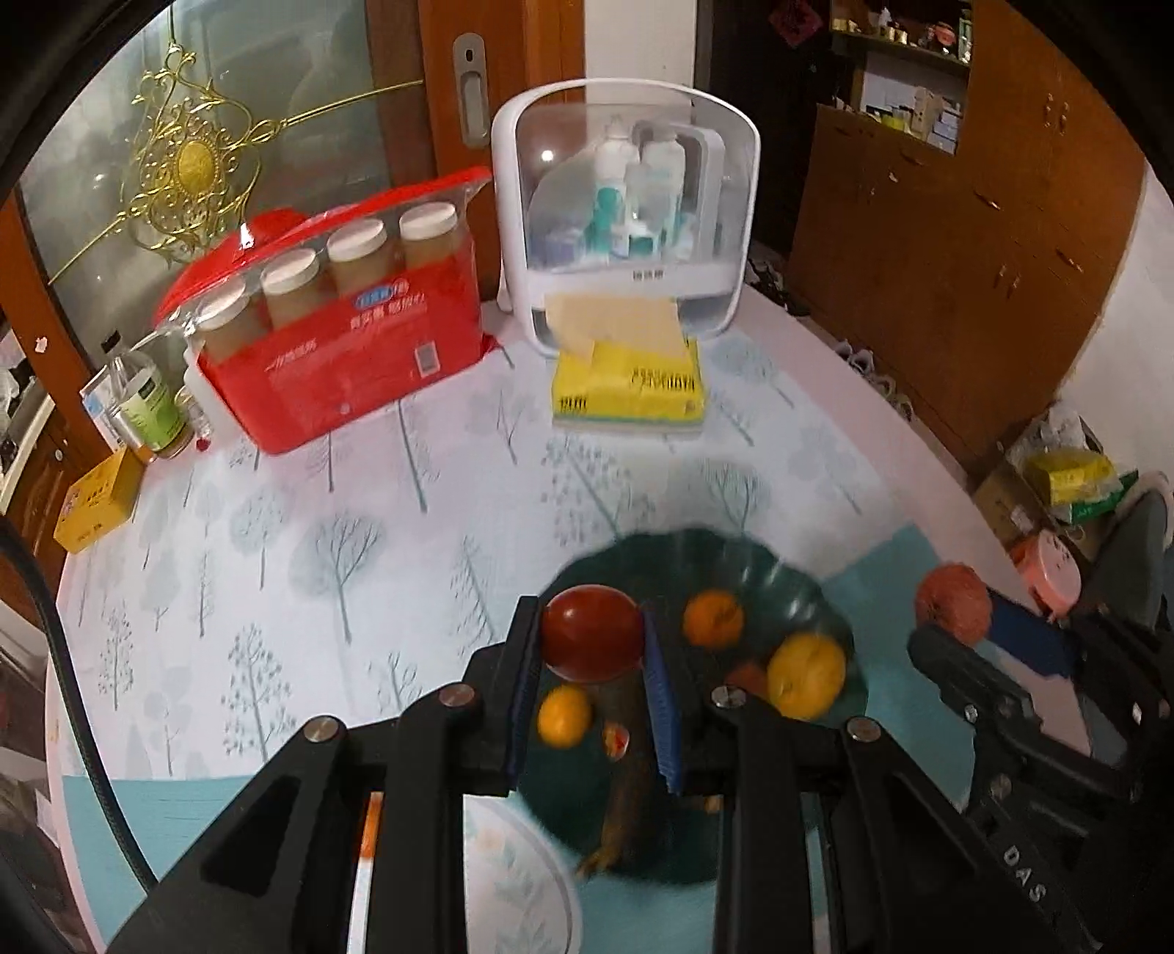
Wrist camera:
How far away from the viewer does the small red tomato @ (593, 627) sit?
10.5 cm.
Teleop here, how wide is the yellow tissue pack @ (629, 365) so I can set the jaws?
12.7 cm.
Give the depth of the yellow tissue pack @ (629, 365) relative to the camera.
37.1 cm.
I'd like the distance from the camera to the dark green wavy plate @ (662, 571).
30.9 cm.
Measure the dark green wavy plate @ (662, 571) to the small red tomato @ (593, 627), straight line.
21.1 cm.
